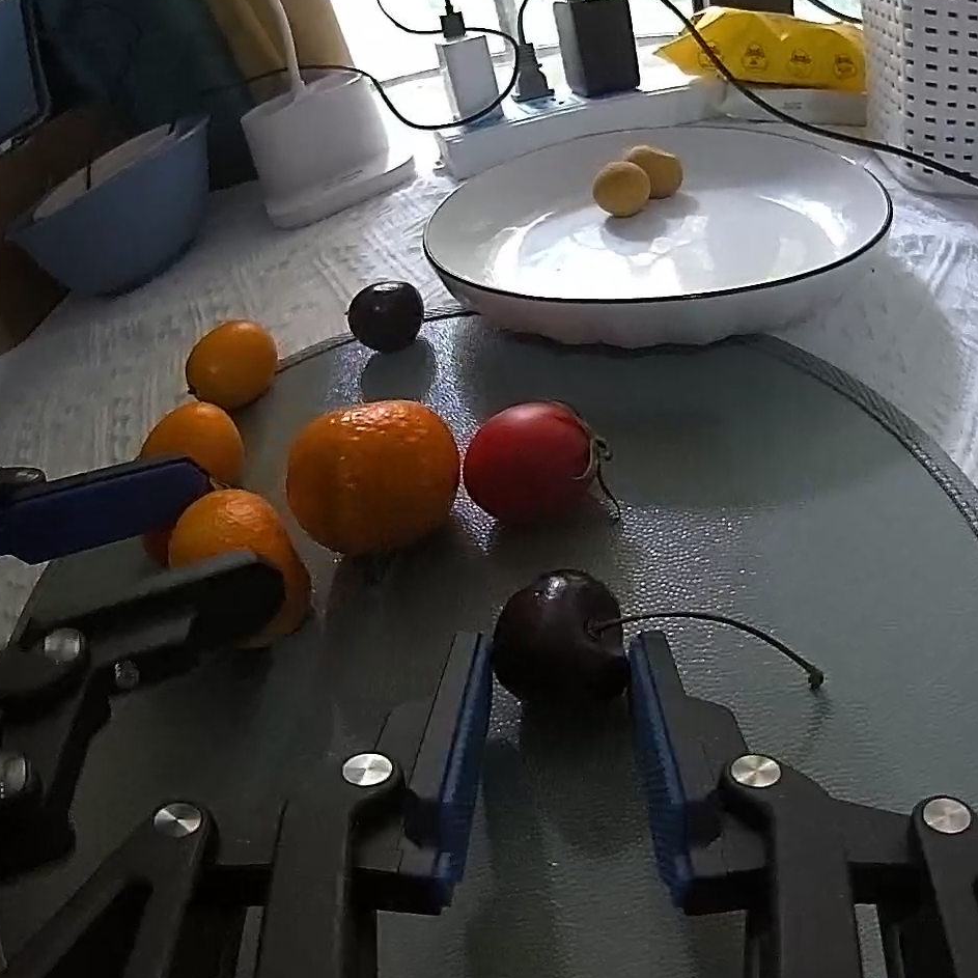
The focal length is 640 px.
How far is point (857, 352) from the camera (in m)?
0.186
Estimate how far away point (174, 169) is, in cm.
31.0
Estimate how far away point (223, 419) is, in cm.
18.2
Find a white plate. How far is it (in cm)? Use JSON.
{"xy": [774, 241], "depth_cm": 22.5}
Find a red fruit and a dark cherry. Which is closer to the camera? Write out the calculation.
Red fruit: pixel (530, 460), depth ≈ 14.5 cm
Dark cherry: pixel (561, 650), depth ≈ 11.4 cm
Depths: 11.4 < 14.5
Answer: dark cherry
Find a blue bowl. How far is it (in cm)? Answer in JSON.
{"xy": [115, 204], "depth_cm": 28.9}
